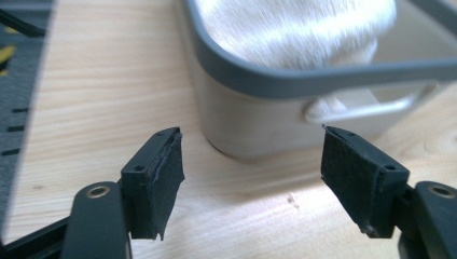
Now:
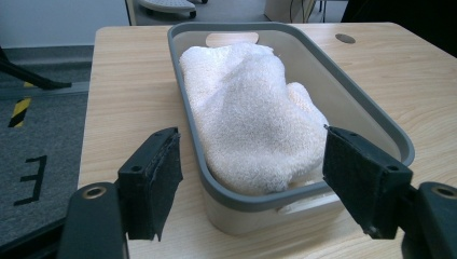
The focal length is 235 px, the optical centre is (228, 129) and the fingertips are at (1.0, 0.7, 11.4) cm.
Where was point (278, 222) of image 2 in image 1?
[297, 146]
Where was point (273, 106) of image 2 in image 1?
out of view
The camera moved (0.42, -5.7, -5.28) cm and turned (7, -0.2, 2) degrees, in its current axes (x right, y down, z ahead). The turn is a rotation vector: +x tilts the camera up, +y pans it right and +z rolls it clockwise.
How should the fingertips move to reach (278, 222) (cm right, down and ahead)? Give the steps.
In image 1: (297, 146)
Lens distortion: small
Corrected for the turn = (297, 146) rotated by (-7, 0.2, -2) degrees = (300, 173)
Shift in y = 173 - 222 = -49 px
Pixels from centre = 173 - 129 = 44 px
Depth = (focal length · move down - pixels from centre · move ahead) / shift = (235 · (-5.7) - 44 · (-5.28)) / (-49) = (-1339.5 - (-232.32)) / (-49) = -1107.18 / (-49) = 22.6 cm
Right of the camera = (x - centre x) · depth / focal length = (278 - 228) · 22.6 / 235 = 4.8 cm
Down from the camera = (y - centre y) · depth / focal length = (222 - 129) · 22.6 / 235 = 8.9 cm
Offset = (right, down, depth) - fingertips = (4.8, 8.9, 22.6) - (1.0, 0.7, 11.4) = (3.8, 8.2, 11.2) cm
If I closed now, would that point be between the fingertips? no
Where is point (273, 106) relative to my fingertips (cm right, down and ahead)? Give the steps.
In image 1: out of view, so can't triangulate
Estimated depth ≈ 18.1 cm
Right of the camera = (x - centre x) · depth / focal length = (273 - 228) · 18.1 / 235 = 3.5 cm
Down from the camera = (y - centre y) · depth / focal length = (106 - 129) · 18.1 / 235 = -1.8 cm
Offset = (right, down, depth) - fingertips = (3.5, -1.8, 18.1) - (1.0, 0.7, 11.4) = (2.5, -2.5, 6.7) cm
If I closed now, would that point be between the fingertips? no
